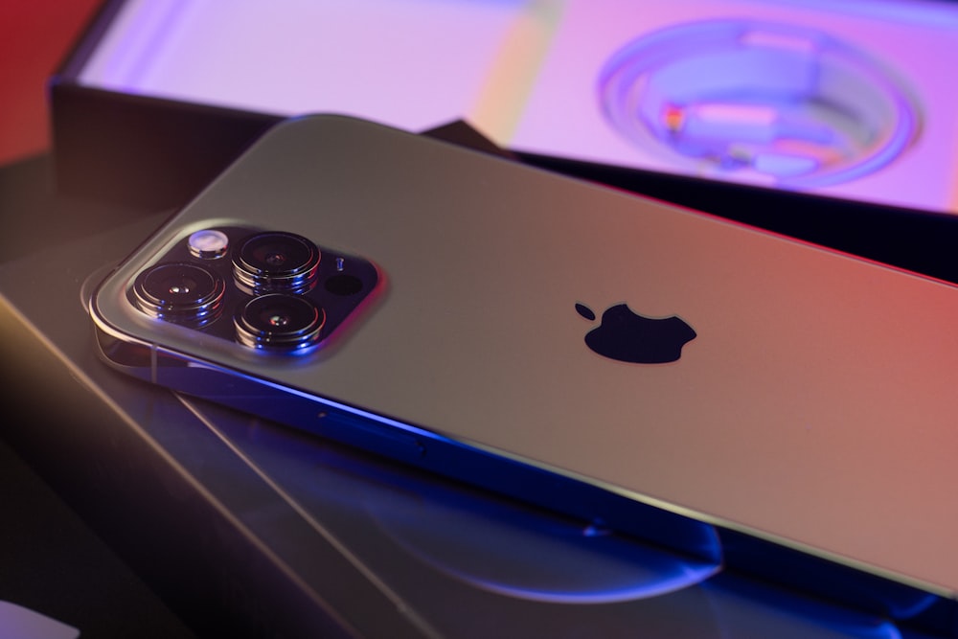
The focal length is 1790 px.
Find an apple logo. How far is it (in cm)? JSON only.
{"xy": [636, 335], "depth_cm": 27.1}
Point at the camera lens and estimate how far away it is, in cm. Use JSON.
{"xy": [179, 293], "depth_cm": 26.7}
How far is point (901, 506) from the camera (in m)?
0.249
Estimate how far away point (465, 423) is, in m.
0.255
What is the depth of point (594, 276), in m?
0.283
